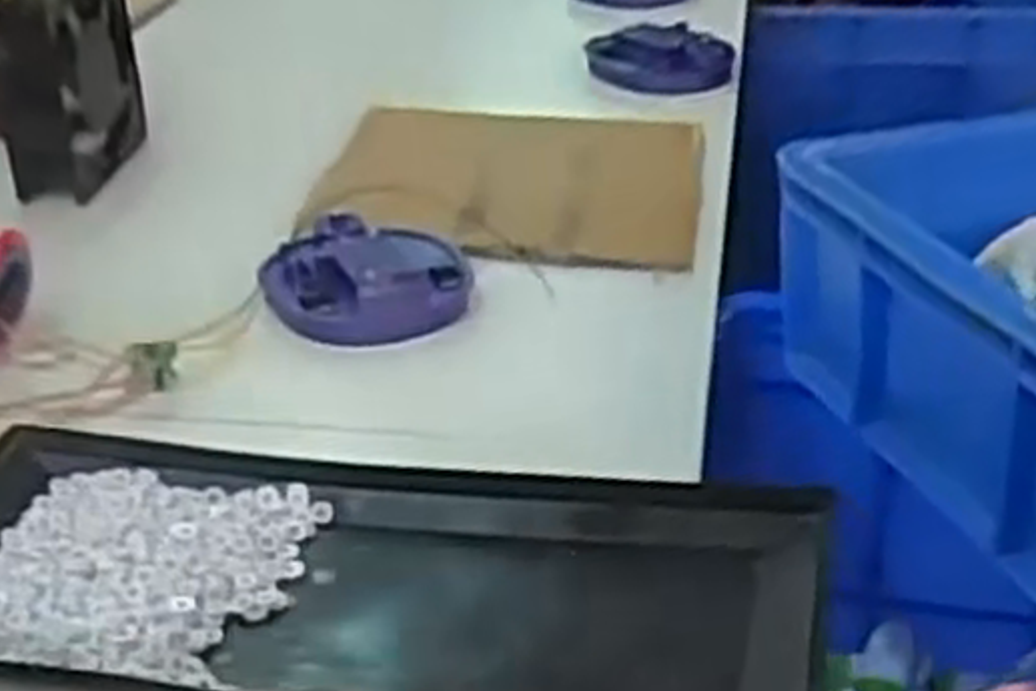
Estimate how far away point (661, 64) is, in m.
1.132
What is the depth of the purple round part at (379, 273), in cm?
81.6
